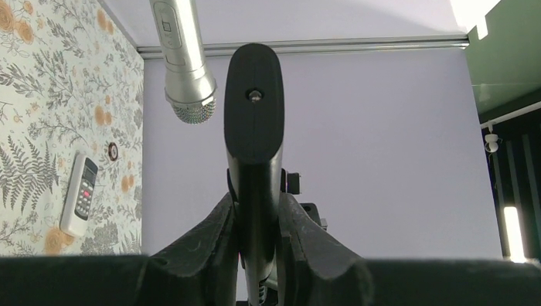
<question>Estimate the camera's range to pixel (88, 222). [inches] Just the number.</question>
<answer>23.1</answer>
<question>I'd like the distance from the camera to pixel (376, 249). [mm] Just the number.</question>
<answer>880</answer>
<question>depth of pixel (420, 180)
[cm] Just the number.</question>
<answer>91.5</answer>
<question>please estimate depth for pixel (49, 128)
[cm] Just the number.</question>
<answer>48.9</answer>
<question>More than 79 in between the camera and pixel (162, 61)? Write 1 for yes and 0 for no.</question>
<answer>0</answer>
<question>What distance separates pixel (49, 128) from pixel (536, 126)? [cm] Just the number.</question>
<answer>283.5</answer>
